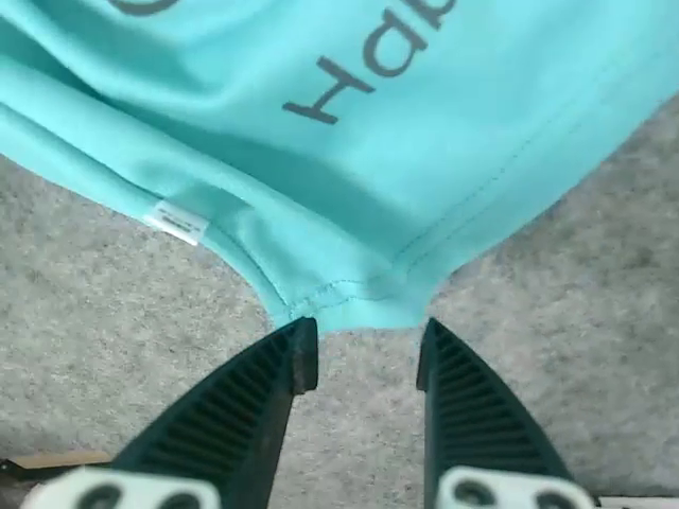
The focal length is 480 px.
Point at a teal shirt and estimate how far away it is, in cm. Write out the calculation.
Position in the image: (354, 145)
Opposite edges: (21, 164), (596, 164)
Size in the image = 596 - 21 = 575 px
Real size ≈ 18.2 cm
Depth = focal length * real size / size in the image = 480 * 18.2 / 575 = 15.2 cm
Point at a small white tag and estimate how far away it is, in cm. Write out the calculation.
Position in the image: (173, 220)
Opposite edges: (153, 209), (202, 234)
Size in the image = sqrt((202 - 153)^2 + (234 - 209)^2) = 55 px
Real size ≈ 1.8 cm
Depth = focal length * real size / size in the image = 480 * 1.8 / 55 = 15.7 cm
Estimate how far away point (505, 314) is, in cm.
17.9
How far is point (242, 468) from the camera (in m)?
0.083
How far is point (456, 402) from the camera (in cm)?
9.8
